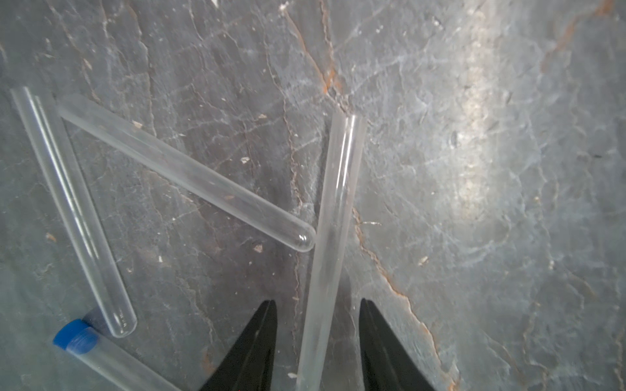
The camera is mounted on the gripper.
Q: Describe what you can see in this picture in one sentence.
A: Several clear tubes, one with a blue cap, lie on a grey marbled surface with two dark gripper fingers at the bottom edge.
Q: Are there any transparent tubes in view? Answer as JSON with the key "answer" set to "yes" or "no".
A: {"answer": "yes"}
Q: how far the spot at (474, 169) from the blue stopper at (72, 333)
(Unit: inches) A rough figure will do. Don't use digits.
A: Ten inches
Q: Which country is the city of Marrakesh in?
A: Marrakesh is in Morocco.
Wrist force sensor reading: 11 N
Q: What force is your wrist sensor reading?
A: 11 N
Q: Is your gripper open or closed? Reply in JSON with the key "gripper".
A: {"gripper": "open"}
